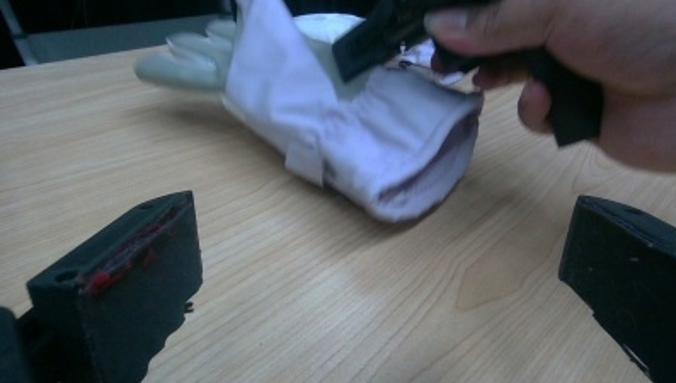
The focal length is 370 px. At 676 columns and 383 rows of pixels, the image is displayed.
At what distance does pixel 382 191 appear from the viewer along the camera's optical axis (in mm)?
171

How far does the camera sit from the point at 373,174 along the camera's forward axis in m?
0.175

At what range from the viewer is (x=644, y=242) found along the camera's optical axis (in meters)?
0.063

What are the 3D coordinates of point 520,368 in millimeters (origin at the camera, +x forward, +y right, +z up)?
(134, 67, -66)

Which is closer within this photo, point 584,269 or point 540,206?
point 584,269

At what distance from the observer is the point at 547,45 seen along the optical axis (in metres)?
0.146

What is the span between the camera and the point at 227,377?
13.1 cm

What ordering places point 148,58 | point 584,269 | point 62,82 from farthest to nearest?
point 62,82 > point 148,58 > point 584,269

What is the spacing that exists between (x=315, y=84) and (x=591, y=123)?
14.2 cm

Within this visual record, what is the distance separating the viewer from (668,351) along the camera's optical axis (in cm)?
6.0

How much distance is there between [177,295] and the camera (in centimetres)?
7.9

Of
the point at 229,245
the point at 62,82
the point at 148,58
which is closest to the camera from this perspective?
the point at 229,245

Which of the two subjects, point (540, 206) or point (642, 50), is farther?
point (540, 206)

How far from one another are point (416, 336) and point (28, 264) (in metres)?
0.177

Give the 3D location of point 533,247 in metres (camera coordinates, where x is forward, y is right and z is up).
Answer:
(0.185, 0.100, -0.029)

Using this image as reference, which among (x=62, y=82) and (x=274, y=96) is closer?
(x=274, y=96)

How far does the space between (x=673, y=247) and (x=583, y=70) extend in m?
0.105

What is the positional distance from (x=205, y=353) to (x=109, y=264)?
0.090 meters

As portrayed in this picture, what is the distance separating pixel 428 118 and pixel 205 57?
167 millimetres

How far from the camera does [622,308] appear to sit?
2.69 inches

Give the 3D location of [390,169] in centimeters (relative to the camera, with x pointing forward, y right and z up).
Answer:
(17.9, 2.6, 1.1)

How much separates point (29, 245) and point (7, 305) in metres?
0.037

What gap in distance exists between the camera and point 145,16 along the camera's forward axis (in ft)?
4.776
